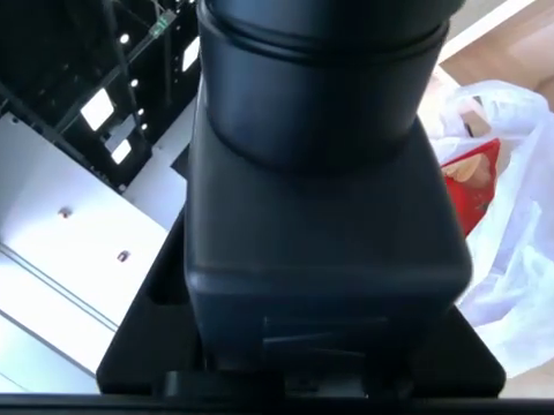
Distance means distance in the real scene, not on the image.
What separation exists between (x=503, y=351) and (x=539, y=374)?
33 millimetres

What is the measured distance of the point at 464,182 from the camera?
0.426m

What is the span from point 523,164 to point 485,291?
0.359 feet

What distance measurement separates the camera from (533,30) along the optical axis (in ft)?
1.831

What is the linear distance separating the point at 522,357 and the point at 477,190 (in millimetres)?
176

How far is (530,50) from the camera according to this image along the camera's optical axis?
0.577 m

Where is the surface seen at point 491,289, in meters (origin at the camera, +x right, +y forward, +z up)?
(0.164, 0.301, -0.063)

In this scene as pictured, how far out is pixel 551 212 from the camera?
0.952 feet

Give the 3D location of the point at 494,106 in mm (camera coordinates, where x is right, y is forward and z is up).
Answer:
(265, 479, 124)

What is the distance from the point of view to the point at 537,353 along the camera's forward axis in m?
0.316

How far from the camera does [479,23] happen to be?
0.475 metres

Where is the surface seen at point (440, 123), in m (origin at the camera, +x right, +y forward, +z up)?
(0.220, 0.526, 0.113)

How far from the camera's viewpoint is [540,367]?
1.051ft

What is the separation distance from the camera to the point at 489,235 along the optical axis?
0.998 ft

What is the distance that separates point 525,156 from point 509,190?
38mm

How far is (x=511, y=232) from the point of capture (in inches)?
11.69
